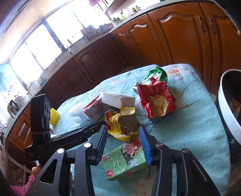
**Which is further into the scene, the spot at (172,136) or the spot at (56,68)?**
spot at (56,68)

**Distance from camera to the table at (188,120): does it exceed 190 millimetres? (Y/N)**
N

**Judging by depth only, is the spot at (96,39) nearer to the viewer than the green carton at (125,161)? (Y/N)**
N

**what is distance of the spot at (56,102) to the camera
Answer in millimeters. Digits only.**
1191

**Quick one: depth of the spot at (72,62), in millimeters? Digits only.**
1081

**What distance separates the spot at (200,120) from the camera, in millimeters? Digits only.**
112

**Can you estimate how far the table at (188,120) is from the green carton at (125,161), in millimeters? Digits only.**
121

